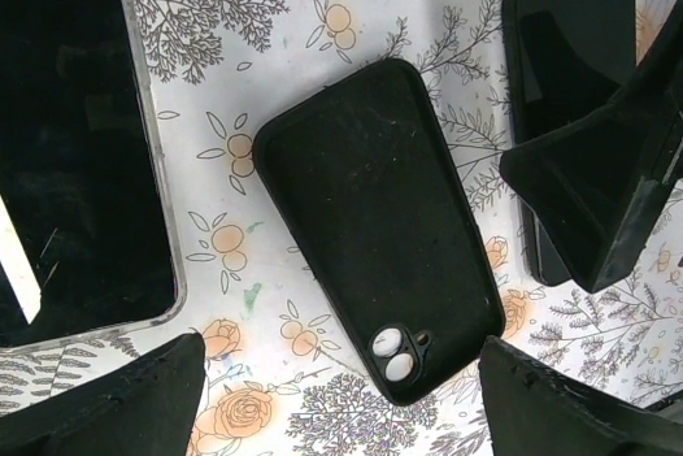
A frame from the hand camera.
Query: how much further does the gripper need to advance to be level with the black phone case at pixel [356, 166]
I need it in cm. Answer in a sentence.
Result: Looking down the gripper's axis, the fingertips are behind the black phone case at pixel [356, 166] by 9.2 cm.
Query: Which side of the fingers is the black phone case at pixel [356, 166] on, and how far over, in cm? Answer in a sentence.
Result: Laterally, the black phone case at pixel [356, 166] lies away from the gripper tips by 0.6 cm right.
